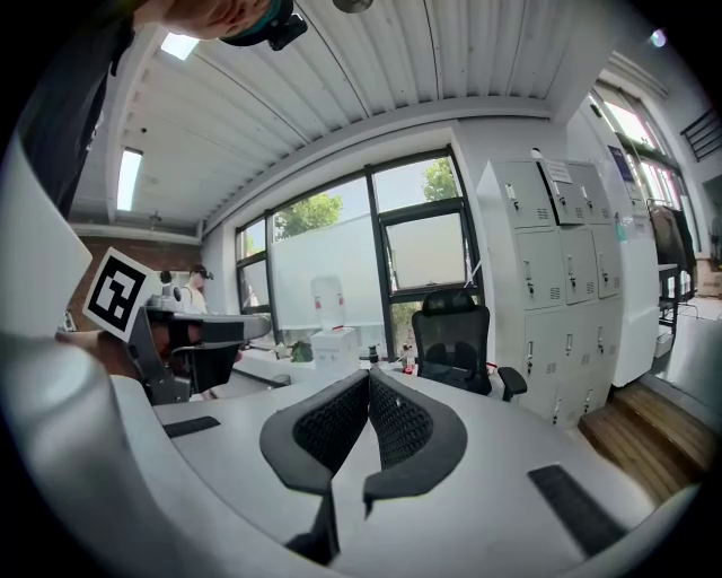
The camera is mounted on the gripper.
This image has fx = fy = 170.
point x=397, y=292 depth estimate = 1.7 m
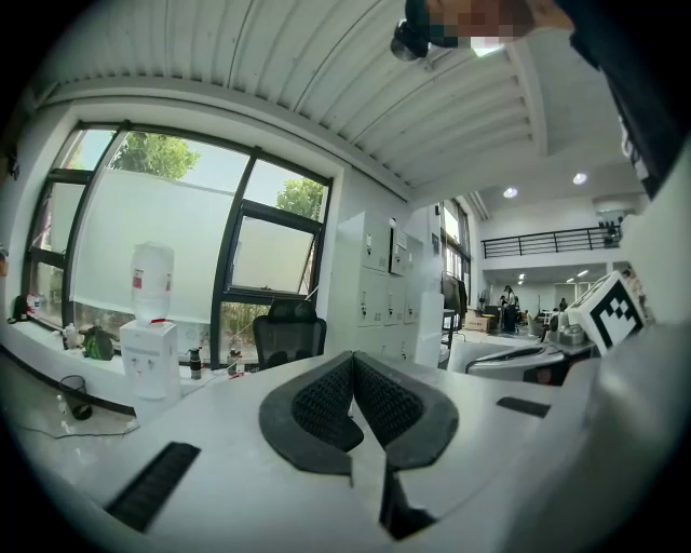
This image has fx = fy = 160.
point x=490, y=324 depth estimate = 4.1 m
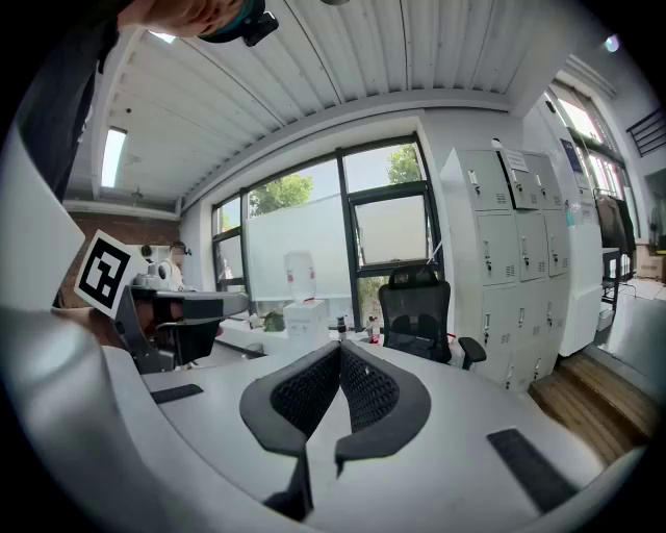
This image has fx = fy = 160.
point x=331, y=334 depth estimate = 1.6 m
